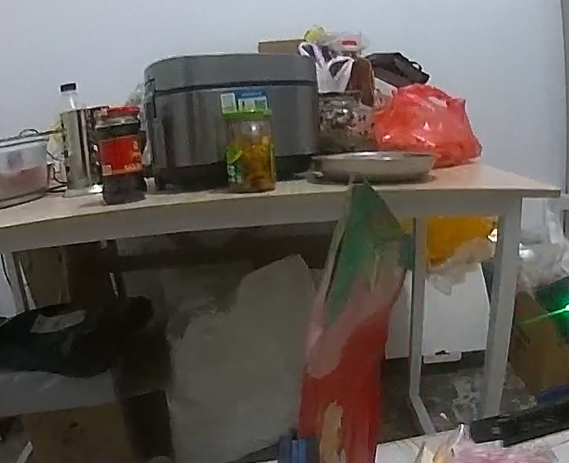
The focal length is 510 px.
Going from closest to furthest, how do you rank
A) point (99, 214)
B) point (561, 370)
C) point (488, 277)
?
point (99, 214) → point (561, 370) → point (488, 277)

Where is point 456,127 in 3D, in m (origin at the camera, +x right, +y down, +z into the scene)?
(0.316, -0.202, 0.907)

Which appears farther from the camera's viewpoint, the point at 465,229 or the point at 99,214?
the point at 465,229

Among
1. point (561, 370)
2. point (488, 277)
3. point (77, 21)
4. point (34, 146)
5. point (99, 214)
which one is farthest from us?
point (77, 21)

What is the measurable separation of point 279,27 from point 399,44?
0.468 meters

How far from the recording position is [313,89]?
784mm

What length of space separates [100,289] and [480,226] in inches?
50.84

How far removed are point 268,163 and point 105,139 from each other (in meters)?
0.234

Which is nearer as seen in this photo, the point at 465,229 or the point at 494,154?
the point at 465,229

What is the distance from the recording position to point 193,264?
1.513 m

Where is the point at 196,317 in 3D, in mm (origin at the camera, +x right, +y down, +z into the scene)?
(-196, 187, 1105)

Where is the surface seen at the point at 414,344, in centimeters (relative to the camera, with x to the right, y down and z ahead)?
(35.9, 30.3, 134.4)

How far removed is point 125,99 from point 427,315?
1405 mm

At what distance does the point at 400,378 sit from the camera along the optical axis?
1.465 m

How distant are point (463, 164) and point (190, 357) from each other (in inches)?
27.22

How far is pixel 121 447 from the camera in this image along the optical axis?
0.952 meters

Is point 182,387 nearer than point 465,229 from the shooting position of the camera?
Yes

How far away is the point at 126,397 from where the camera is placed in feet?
3.118

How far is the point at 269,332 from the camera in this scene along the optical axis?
1.247 m

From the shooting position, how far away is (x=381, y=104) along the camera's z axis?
38.03 inches

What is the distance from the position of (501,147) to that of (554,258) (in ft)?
2.301

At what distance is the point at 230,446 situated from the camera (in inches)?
46.12

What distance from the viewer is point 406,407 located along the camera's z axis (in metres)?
1.335
